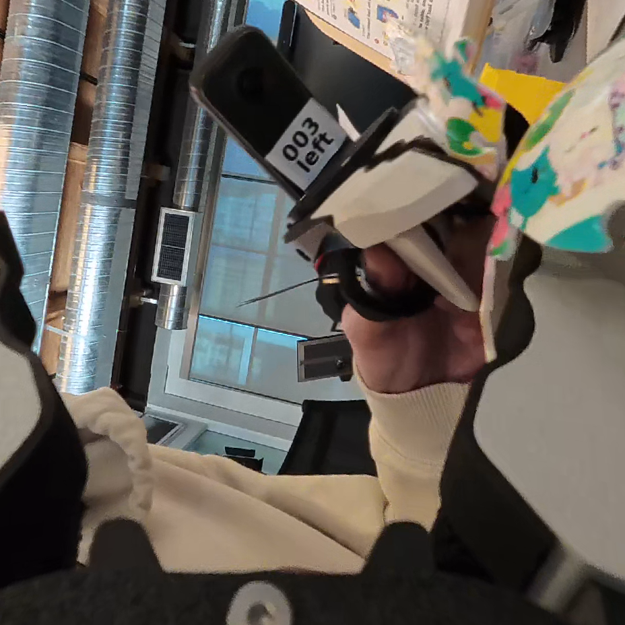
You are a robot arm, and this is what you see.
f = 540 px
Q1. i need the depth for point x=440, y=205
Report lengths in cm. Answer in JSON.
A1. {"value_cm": 14.7}

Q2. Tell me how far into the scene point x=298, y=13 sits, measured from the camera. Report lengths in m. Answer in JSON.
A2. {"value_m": 3.822}

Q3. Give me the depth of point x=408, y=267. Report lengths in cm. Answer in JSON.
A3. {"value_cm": 20.6}

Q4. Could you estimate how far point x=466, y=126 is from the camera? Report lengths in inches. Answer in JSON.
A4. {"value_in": 5.1}

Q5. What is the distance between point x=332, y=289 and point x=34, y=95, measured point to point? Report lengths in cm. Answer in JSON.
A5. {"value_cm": 229.7}

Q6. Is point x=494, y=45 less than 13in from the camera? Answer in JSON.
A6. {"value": false}

